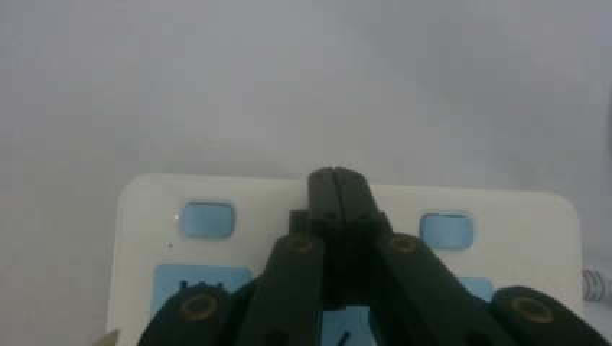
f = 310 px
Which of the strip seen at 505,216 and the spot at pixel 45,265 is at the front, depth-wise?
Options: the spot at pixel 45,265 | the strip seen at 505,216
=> the strip seen at 505,216
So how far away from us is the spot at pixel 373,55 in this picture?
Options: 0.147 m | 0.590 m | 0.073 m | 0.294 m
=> 0.147 m
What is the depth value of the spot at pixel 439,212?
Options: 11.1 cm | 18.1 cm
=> 11.1 cm
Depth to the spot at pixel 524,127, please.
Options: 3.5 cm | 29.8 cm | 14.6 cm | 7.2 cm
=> 14.6 cm
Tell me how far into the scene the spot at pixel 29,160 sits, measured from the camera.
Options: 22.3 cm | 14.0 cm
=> 14.0 cm
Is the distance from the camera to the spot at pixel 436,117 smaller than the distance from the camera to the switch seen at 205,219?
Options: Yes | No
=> No
